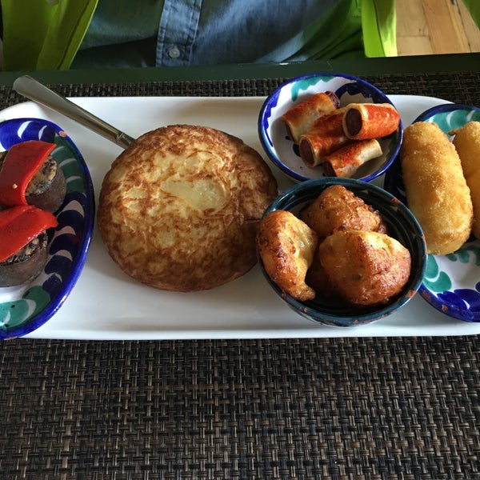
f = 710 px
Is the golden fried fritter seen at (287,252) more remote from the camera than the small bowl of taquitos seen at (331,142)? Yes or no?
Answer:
No
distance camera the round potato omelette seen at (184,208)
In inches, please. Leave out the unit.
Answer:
20.2
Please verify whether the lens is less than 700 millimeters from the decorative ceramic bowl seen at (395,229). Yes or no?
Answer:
Yes
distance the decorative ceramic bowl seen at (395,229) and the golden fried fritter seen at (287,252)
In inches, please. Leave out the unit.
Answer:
3.4
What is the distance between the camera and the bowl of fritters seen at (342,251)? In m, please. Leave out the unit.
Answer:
0.457
